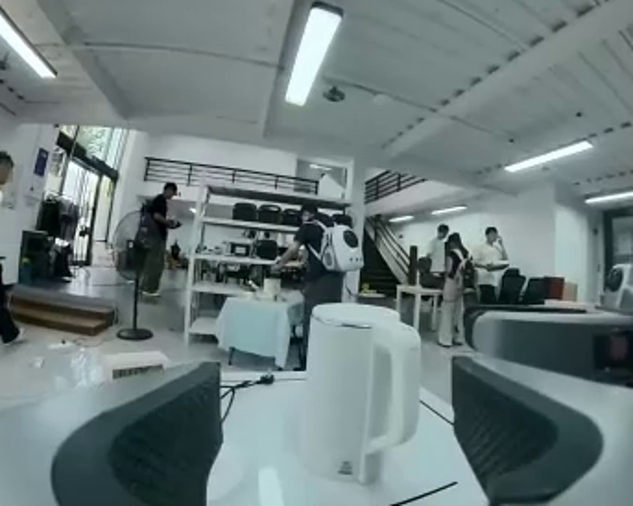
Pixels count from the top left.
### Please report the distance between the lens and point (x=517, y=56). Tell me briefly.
Roughly 1.61 m.

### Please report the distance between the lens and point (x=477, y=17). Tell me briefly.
Roughly 1.38 m.

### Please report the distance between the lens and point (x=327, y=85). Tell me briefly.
Roughly 2.56 m.

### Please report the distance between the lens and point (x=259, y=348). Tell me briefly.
Roughly 2.38 m.

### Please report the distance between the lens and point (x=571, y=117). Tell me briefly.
Roughly 2.13 m.

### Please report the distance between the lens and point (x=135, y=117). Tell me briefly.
Roughly 3.13 m.

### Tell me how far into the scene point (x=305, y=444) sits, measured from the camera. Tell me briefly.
Looks like 0.36 m.

